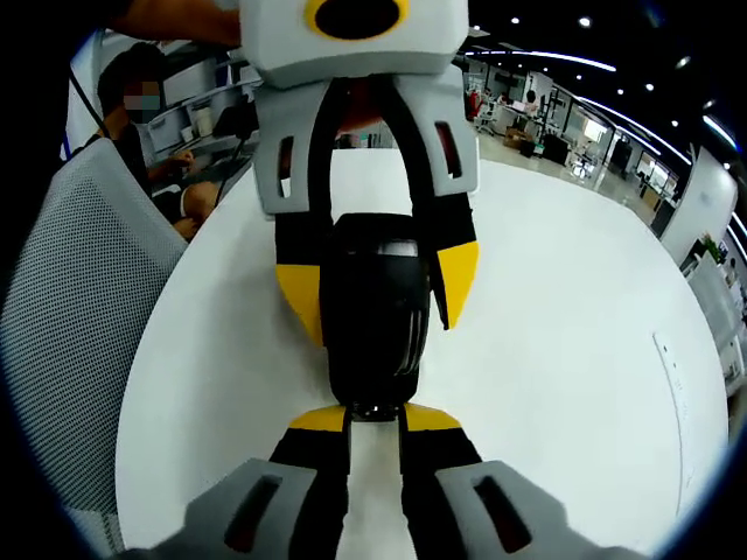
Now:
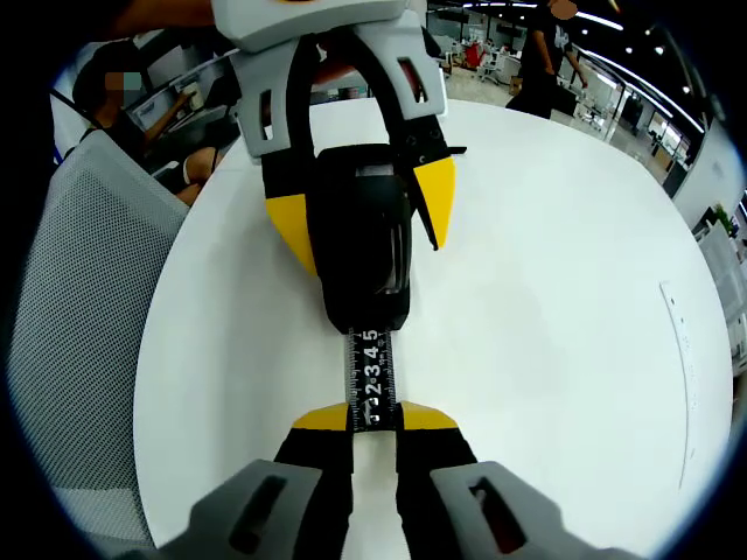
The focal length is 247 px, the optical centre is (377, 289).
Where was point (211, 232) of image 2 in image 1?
[209, 276]
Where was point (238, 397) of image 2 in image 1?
[232, 459]
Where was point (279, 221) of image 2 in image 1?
[289, 290]
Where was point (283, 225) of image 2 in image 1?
[292, 296]
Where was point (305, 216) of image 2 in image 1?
[317, 291]
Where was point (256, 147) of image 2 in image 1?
[270, 203]
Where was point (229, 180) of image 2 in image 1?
[230, 223]
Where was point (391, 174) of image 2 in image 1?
[414, 255]
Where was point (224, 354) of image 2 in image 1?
[218, 412]
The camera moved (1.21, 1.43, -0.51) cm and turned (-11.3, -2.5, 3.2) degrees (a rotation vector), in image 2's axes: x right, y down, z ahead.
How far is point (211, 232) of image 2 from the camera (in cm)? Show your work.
Match in image 1: (209, 276)
Lens distortion: too large to triangulate
Depth by eye ≈ 19.4 cm
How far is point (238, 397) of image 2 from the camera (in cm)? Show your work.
Match in image 1: (232, 459)
Lens distortion: too large to triangulate
Depth by eye ≈ 12.4 cm
